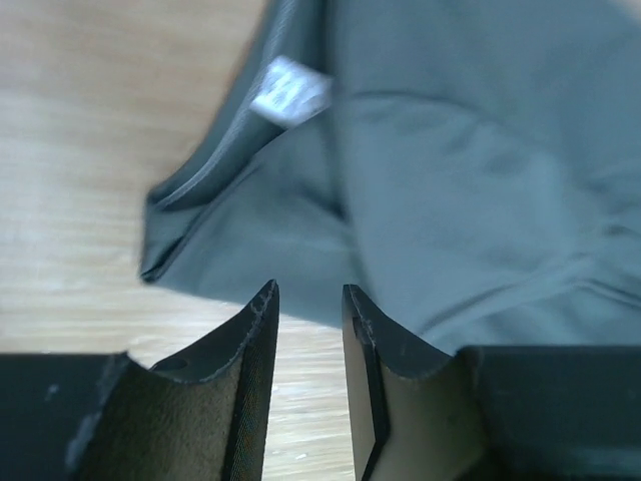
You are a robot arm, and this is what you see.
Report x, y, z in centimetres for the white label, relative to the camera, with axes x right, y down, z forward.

(-1.1, -6.4, 16.6)

